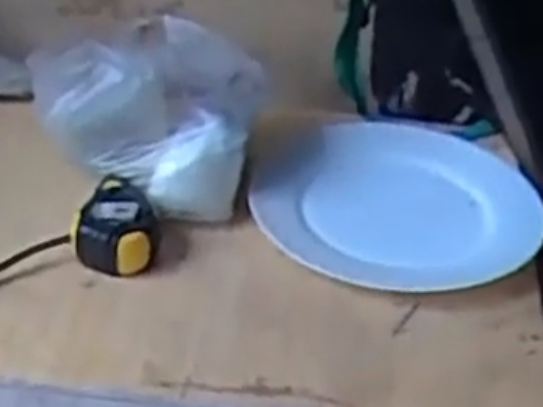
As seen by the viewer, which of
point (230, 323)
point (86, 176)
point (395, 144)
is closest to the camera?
point (230, 323)

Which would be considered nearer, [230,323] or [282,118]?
[230,323]

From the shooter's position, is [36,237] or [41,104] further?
[41,104]

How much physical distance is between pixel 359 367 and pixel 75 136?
1.031 feet

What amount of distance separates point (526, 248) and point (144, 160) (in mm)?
317

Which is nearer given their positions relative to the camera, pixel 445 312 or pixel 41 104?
pixel 445 312

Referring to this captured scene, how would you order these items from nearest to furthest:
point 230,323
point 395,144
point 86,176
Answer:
point 230,323 → point 86,176 → point 395,144

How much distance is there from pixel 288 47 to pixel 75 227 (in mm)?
467

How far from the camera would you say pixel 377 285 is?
0.830 metres

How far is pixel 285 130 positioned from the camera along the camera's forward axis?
99.9cm

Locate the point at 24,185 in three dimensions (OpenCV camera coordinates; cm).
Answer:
(-21.2, -1.6, 90.2)

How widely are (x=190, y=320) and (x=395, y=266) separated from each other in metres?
0.171

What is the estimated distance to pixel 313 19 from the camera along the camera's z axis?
117.7 cm

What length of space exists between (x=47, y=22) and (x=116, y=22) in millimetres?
95

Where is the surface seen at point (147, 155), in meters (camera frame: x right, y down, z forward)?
(-0.103, -0.040, 0.886)

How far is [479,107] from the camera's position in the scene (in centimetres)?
103.1

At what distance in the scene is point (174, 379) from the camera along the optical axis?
746 millimetres

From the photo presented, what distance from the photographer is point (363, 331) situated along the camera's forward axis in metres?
0.804

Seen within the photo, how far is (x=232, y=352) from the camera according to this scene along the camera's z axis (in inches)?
30.33

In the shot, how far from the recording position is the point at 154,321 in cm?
80.1

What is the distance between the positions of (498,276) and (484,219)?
0.068m

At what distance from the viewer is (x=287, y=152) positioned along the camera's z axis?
3.166 feet

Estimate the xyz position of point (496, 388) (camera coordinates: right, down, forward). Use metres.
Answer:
(0.161, 0.133, 0.771)
